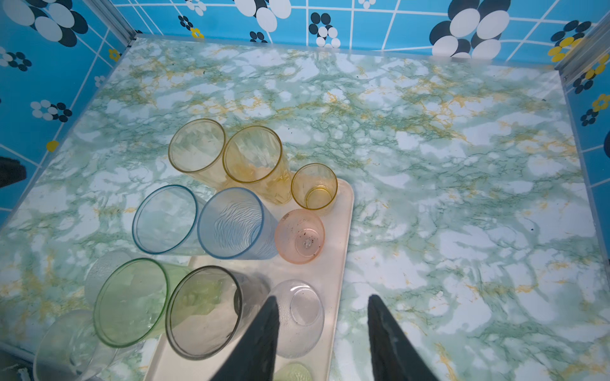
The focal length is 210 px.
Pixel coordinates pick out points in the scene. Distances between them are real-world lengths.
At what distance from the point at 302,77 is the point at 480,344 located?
580 mm

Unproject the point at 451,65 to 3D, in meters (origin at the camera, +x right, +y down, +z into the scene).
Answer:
(0.300, -0.260, 0.497)

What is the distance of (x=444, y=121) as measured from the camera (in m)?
0.445

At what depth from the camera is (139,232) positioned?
0.261m

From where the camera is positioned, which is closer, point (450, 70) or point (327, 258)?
point (327, 258)

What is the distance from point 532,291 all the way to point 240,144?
19.14 inches

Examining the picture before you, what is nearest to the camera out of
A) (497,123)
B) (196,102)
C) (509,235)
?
(509,235)

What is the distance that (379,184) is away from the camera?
40.8 centimetres

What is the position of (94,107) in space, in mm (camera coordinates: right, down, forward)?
(-588, -186, 548)

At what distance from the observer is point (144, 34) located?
26.32 inches

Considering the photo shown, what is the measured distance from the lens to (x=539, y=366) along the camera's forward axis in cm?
29.4

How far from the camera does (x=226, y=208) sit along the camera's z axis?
28.1cm

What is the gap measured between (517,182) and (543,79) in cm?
25.8

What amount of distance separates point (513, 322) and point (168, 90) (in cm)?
82.9

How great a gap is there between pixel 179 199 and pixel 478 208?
0.476m

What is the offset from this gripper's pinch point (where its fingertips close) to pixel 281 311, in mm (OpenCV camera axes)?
(-63, 139, 245)

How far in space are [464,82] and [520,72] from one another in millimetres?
128

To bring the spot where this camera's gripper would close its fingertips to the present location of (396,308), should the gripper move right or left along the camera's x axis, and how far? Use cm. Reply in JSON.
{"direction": "right", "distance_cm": 11.7}

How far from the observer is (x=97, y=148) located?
0.500m

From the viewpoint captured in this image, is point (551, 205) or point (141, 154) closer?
point (551, 205)

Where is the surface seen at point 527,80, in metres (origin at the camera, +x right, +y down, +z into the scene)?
(0.447, -0.213, 0.465)

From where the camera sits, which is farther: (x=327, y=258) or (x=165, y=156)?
(x=165, y=156)

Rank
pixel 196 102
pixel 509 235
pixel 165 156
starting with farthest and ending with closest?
1. pixel 196 102
2. pixel 165 156
3. pixel 509 235

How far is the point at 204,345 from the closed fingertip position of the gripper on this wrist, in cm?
21.3

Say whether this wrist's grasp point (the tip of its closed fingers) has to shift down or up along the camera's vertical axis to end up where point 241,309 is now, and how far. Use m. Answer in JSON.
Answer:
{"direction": "down", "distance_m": 0.071}

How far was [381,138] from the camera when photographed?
0.444 m

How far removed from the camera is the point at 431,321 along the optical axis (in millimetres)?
323
